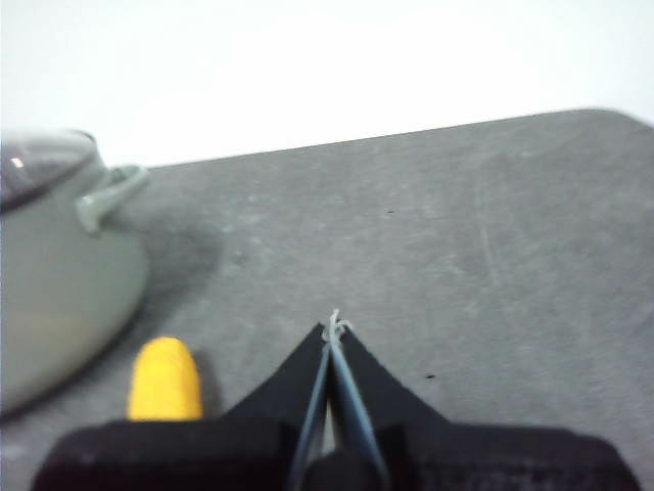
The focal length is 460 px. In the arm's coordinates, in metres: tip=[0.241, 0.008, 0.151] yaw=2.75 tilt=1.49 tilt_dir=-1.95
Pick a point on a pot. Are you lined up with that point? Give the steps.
Pot: at (74, 258)
Where the gripper would land if lowered straight down: below the picture
Error right in the picture: about -0.180 m
Error up in the picture: about 0.174 m
Picture right, in the arm's axes = (cos(yaw), sin(yaw)) = (cos(2.75), sin(2.75)) = (-0.924, 0.382)
Picture up, in the arm's axes = (-sin(yaw), cos(yaw)) = (-0.382, -0.924)
Move = error right * picture right + error up * picture up = -0.180 * (-0.924, 0.382) + 0.174 * (-0.382, -0.924) = (0.100, -0.230) m
Goal = tip + move = (0.241, 0.008) + (0.100, -0.230) = (0.341, -0.222) m
Distance to move = sqrt(0.100^2 + (-0.230)^2) = 0.251 m
Lined up (within 0.02 m)? 0.251 >= 0.02, so no
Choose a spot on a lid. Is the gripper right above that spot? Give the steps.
Lid: at (51, 161)
Where the gripper would land if lowered straight down: below the picture
Error right in the picture: about -0.245 m
Error up in the picture: about 0.292 m
Picture right, in the arm's axes = (cos(yaw), sin(yaw)) = (cos(2.75), sin(2.75)) = (-0.924, 0.382)
Picture up, in the arm's axes = (-sin(yaw), cos(yaw)) = (-0.382, -0.924)
Move = error right * picture right + error up * picture up = -0.245 * (-0.924, 0.382) + 0.292 * (-0.382, -0.924) = (0.115, -0.363) m
Goal = tip + move = (0.241, 0.008) + (0.115, -0.363) = (0.356, -0.355) m
Distance to move = sqrt(0.115^2 + (-0.363)^2) = 0.381 m
Lined up (within 0.02 m)? 0.381 >= 0.02, so no
